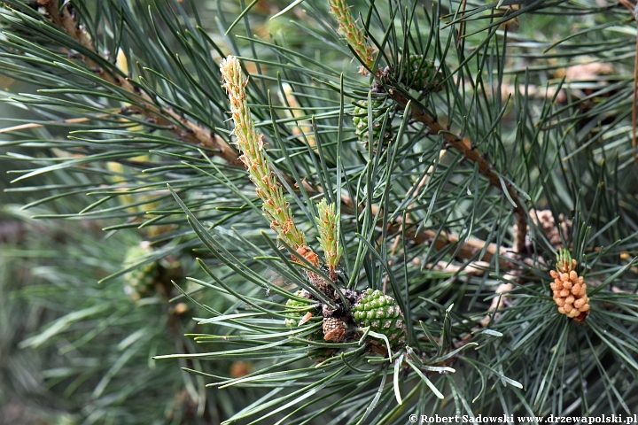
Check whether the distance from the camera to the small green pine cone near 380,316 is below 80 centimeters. Yes
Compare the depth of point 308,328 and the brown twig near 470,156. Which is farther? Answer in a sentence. Between point 308,328 and the brown twig near 470,156, the one lying at greater depth is the brown twig near 470,156.
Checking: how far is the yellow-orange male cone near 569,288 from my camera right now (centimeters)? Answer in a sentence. Relative to the camera, the yellow-orange male cone near 569,288 sits at a depth of 39.6 centimeters.
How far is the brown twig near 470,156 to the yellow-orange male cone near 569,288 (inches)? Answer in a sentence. From the brown twig near 470,156 to the yellow-orange male cone near 569,288 it is 2.9 inches.
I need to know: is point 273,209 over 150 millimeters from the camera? Yes
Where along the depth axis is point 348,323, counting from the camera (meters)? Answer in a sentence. Measured from the camera, point 348,323 is 0.354 meters away.
